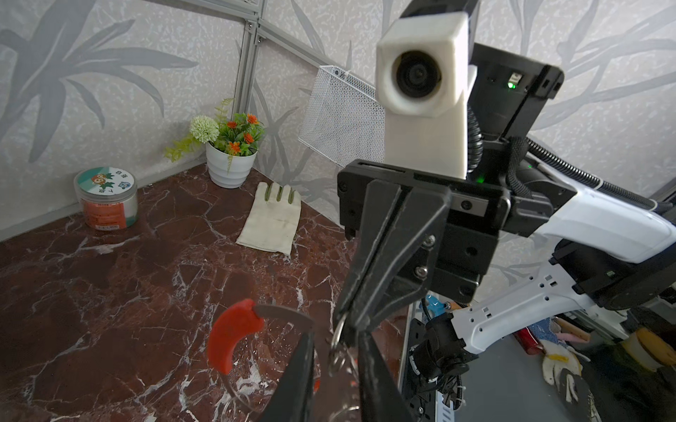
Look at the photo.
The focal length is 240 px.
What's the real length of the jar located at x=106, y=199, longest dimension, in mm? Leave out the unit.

113

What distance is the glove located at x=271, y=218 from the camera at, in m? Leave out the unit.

0.646

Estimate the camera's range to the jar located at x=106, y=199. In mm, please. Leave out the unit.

419

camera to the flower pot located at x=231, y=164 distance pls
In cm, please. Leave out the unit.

60.4

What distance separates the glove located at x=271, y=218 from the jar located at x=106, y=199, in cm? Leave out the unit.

32.7

